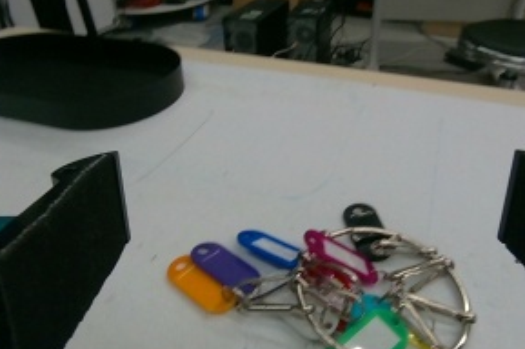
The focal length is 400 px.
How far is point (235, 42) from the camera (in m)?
1.77
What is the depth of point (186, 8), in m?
2.92
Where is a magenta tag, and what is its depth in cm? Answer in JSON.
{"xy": [326, 246], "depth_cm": 21.4}
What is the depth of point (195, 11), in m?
3.10
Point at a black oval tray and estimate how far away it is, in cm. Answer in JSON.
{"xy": [68, 82], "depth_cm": 45.0}
